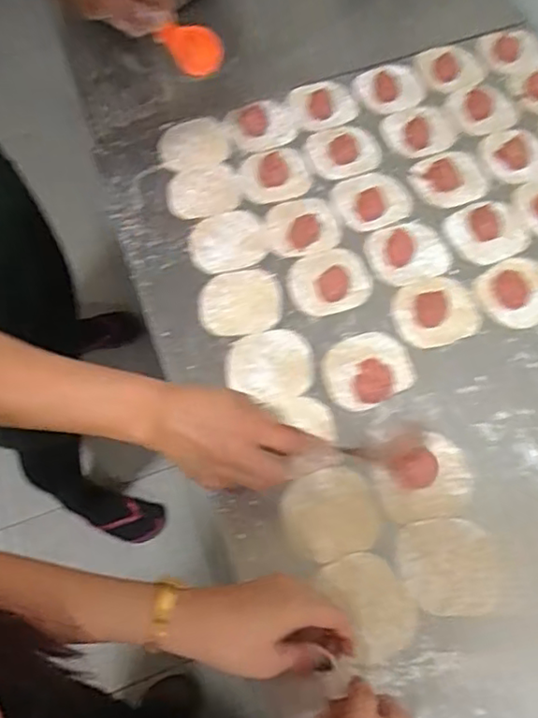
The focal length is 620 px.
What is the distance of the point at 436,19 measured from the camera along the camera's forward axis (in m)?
0.857

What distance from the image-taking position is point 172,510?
138.2cm

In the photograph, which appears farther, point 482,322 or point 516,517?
point 482,322

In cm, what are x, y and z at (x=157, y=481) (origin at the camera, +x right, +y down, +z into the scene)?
(-24.9, 27.5, 137.0)

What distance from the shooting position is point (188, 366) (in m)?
0.610

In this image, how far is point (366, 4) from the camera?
0.887 metres

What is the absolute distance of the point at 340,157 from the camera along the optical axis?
2.406 ft

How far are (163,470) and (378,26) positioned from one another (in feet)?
3.118

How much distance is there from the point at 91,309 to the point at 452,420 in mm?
1307

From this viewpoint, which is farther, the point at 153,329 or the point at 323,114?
the point at 323,114

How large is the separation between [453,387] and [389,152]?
312 mm

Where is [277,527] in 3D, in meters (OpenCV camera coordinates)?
(0.007, 0.148, 0.535)

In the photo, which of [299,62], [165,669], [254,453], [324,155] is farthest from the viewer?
[165,669]

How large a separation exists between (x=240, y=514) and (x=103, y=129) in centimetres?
52.8

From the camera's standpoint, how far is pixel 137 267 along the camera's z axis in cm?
66.3

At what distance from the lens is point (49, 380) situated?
18.35 inches

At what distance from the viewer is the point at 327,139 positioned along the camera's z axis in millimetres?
749

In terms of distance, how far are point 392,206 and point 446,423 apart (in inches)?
10.30

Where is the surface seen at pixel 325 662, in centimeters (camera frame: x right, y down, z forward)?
(4.1, 22.3, 44.7)

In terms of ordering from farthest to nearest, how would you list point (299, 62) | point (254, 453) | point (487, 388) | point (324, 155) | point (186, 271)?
point (299, 62) > point (324, 155) > point (186, 271) > point (487, 388) > point (254, 453)

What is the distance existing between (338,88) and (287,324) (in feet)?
1.136

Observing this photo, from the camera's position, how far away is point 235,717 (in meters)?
1.147

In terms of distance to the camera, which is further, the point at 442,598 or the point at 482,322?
the point at 482,322
